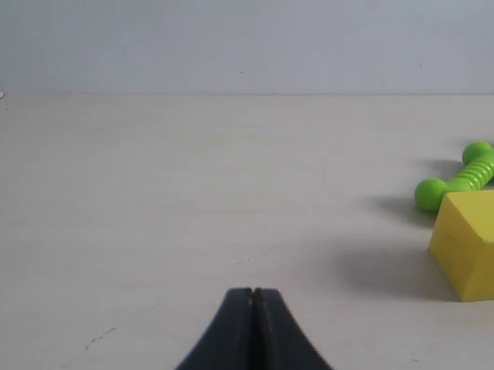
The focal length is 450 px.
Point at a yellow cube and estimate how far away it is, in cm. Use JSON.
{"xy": [489, 244], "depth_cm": 31.4}
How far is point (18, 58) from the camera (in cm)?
65.3
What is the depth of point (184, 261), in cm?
38.6
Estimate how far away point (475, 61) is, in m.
0.64
